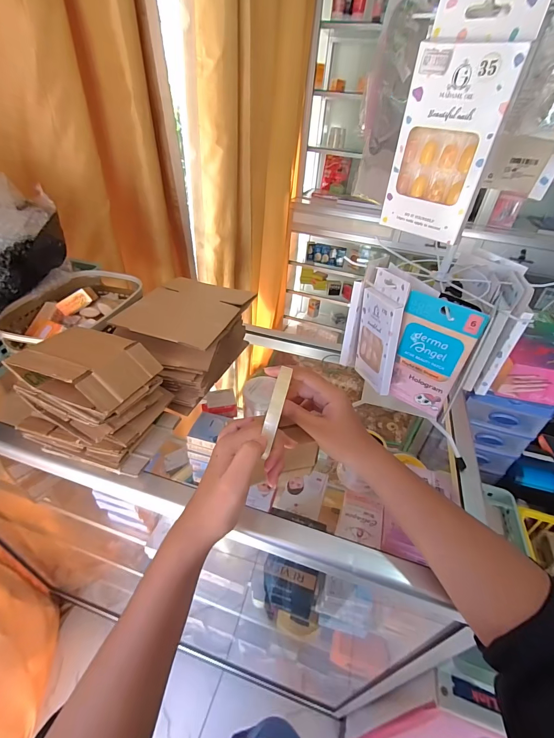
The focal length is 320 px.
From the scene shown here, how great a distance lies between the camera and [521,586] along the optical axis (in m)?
0.28

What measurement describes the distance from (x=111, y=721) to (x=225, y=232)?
1172 millimetres

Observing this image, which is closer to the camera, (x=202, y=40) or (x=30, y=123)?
(x=30, y=123)

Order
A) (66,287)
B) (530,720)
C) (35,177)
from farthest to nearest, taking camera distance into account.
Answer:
1. (35,177)
2. (66,287)
3. (530,720)

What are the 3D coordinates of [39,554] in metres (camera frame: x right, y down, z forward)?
(-0.703, 0.547, 0.998)

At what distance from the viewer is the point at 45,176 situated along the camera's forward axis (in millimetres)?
663

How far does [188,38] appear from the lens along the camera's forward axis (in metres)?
0.84

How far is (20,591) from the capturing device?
0.92m

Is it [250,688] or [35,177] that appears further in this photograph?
[250,688]

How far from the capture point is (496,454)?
2.036ft

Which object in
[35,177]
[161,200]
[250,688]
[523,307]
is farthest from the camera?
[250,688]

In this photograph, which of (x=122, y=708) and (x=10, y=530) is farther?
(x=10, y=530)

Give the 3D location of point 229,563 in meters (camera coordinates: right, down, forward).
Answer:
(-0.108, 0.446, 0.770)

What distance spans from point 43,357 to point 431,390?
45.8cm

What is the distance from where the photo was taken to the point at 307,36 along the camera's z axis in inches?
46.15

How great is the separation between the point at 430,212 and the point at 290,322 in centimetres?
201.0

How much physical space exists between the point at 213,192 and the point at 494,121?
3.397 ft

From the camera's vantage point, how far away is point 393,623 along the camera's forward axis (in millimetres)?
461

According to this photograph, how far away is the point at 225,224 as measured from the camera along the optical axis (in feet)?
3.71

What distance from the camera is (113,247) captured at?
80.6 centimetres

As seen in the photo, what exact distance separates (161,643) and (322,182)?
2.05 metres

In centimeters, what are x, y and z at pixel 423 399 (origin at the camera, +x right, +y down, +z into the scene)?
(18.0, 3.6, 39.5)

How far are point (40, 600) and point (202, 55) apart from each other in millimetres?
1616
